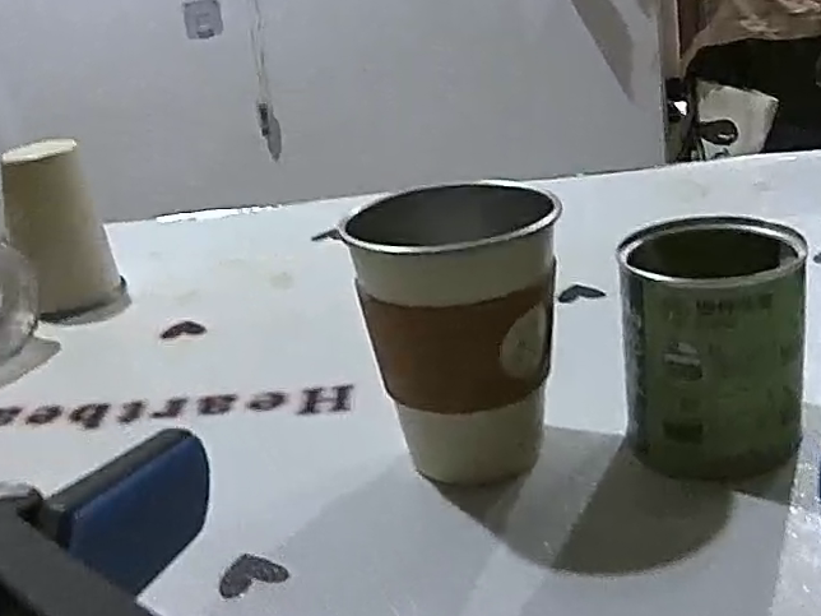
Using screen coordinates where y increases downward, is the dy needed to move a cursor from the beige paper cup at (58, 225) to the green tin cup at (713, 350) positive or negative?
positive

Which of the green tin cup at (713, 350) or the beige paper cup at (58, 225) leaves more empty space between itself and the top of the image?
the green tin cup

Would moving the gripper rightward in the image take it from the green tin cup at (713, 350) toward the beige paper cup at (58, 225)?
no

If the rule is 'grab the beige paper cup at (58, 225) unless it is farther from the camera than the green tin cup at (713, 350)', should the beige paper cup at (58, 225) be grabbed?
no

